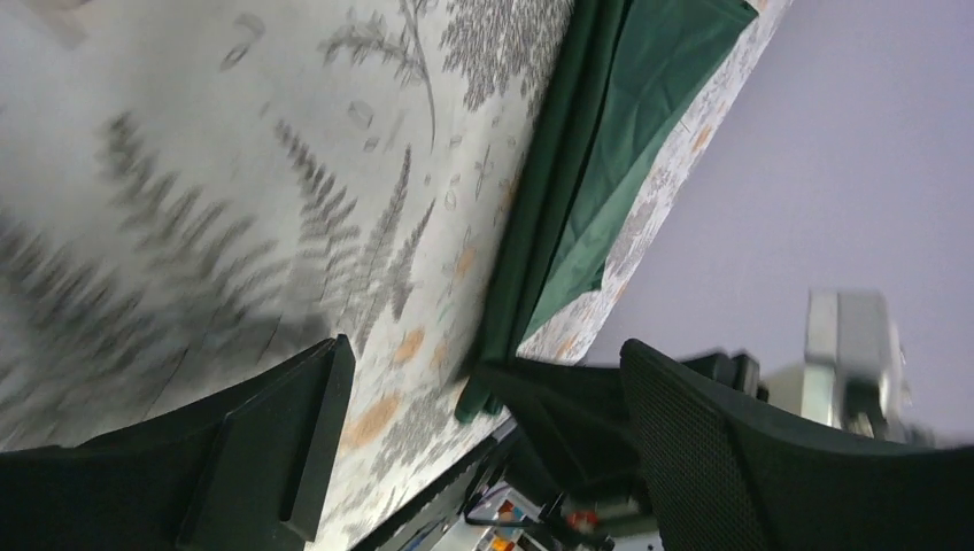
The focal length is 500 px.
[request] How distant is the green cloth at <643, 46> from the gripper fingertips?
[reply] 6.5 inches
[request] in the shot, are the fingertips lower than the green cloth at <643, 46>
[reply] yes
